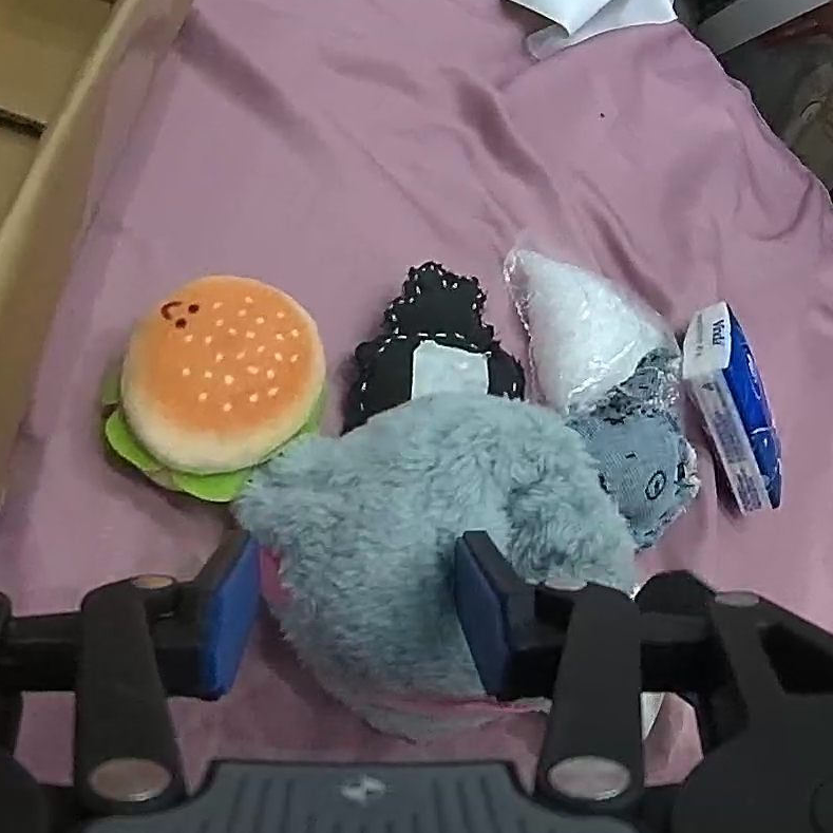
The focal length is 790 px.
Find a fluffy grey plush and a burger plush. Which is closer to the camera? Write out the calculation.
Fluffy grey plush: at (433, 503), depth ~ 16.6 cm
Burger plush: at (216, 386), depth ~ 18.6 cm
Compare the depths: 16.6 < 18.6
Closer to the camera: fluffy grey plush
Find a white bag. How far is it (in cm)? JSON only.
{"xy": [581, 328], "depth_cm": 26.6}
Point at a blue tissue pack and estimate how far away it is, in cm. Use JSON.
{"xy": [739, 418], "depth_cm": 27.0}
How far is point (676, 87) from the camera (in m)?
0.43
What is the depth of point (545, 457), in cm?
18.1
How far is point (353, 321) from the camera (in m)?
0.25
